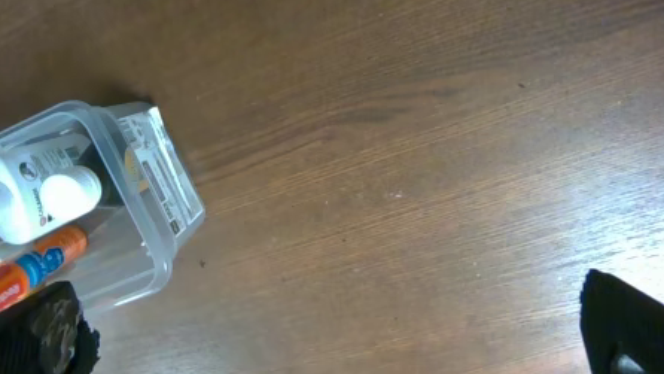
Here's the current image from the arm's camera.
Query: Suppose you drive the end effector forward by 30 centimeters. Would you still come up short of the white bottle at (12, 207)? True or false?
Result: false
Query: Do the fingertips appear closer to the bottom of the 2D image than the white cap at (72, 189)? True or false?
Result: true
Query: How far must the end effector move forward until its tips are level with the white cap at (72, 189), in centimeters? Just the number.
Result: 17.2
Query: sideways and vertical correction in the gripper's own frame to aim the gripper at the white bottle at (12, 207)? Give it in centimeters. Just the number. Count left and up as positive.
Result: [+19.2, -10.1]
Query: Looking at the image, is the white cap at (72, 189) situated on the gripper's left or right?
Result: left
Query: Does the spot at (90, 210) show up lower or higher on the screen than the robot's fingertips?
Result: higher
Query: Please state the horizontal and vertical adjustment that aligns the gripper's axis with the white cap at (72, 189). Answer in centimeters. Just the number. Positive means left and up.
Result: [+14.3, -7.9]
